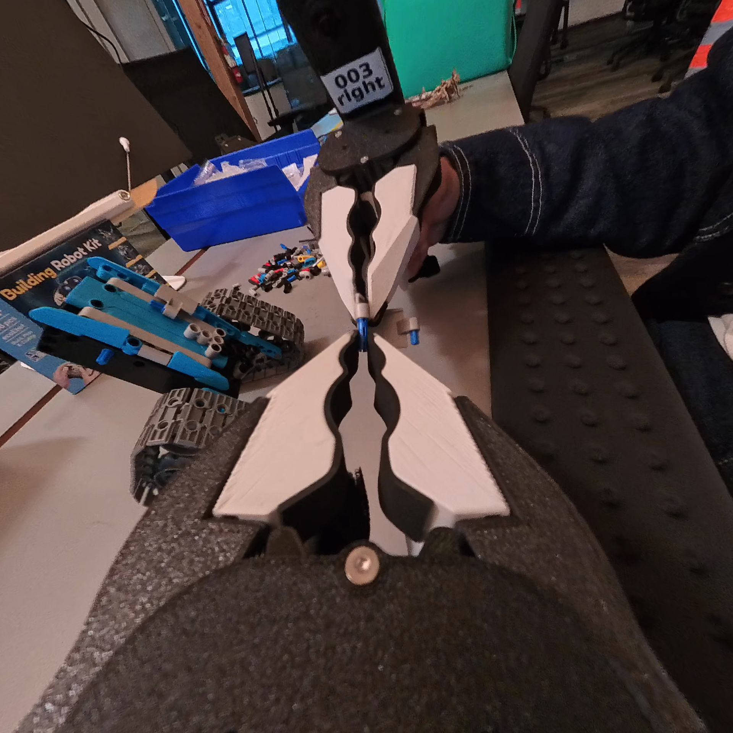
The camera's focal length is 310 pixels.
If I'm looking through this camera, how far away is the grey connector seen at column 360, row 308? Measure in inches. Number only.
6.2

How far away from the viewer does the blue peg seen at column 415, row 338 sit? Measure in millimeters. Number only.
172

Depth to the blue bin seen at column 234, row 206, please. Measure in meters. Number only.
0.524

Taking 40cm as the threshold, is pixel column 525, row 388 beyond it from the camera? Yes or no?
No

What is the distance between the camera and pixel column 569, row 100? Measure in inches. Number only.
109.8

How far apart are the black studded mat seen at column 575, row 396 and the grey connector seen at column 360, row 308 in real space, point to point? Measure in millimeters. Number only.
140

